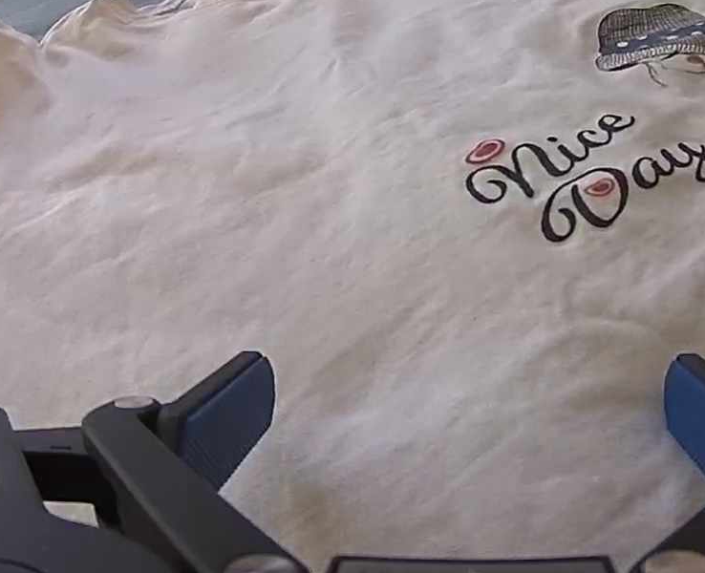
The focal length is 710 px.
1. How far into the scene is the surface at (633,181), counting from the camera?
200 mm or so.
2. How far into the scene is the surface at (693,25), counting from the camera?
263 mm or so.
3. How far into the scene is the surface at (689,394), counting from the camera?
130 mm or so.
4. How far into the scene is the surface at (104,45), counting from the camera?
399 mm or so.
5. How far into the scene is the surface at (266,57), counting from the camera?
330 mm or so.
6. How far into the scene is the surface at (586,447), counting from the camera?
148 mm or so.
